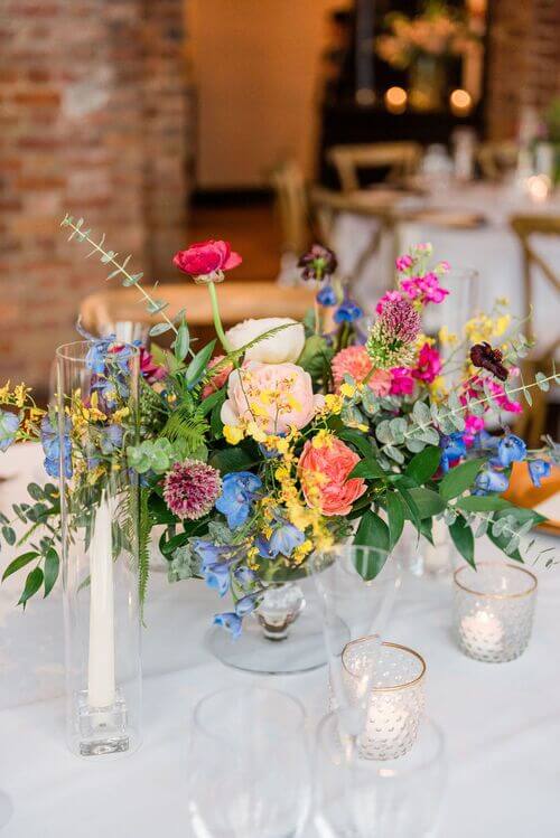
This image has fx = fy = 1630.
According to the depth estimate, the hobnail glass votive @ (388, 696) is 1.3 metres from the camera.
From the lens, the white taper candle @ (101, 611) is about 1.3 metres away.
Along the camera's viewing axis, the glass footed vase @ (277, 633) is 1.5 metres out.
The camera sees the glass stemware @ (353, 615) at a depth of 1.2 metres.
